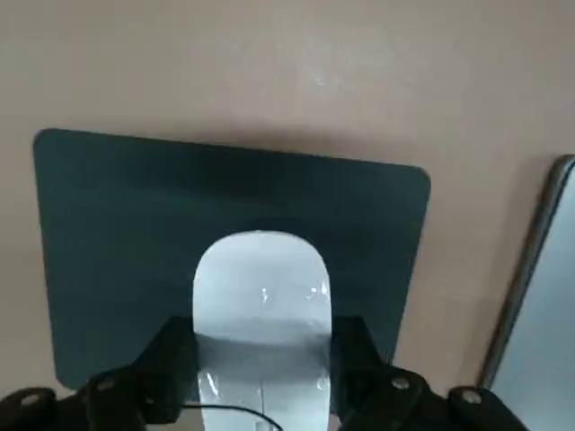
* **the mouse @ (x=261, y=304) depth (from camera) (cm):** 13
* **the surface at (x=358, y=248) depth (from camera) (cm):** 19
* **the surface at (x=265, y=241) depth (from camera) (cm):** 13
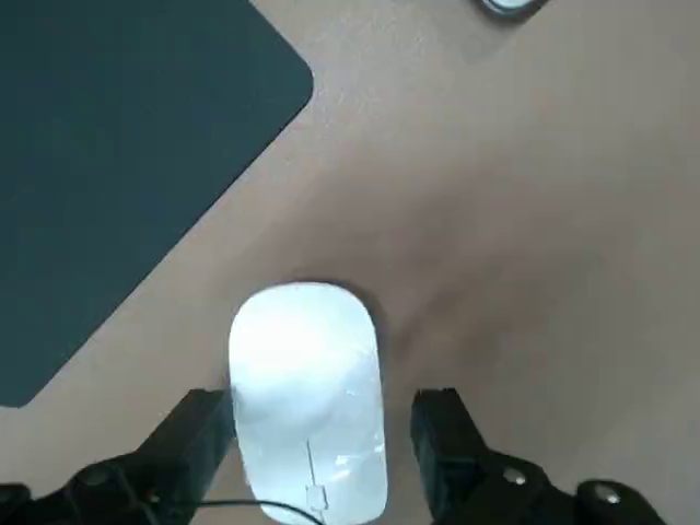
* **the surface at (x=352, y=267) depth (from camera) (cm):** 17
* **the surface at (x=159, y=151) depth (from camera) (cm):** 17
* **the white mouse @ (x=308, y=399) depth (from camera) (cm):** 16
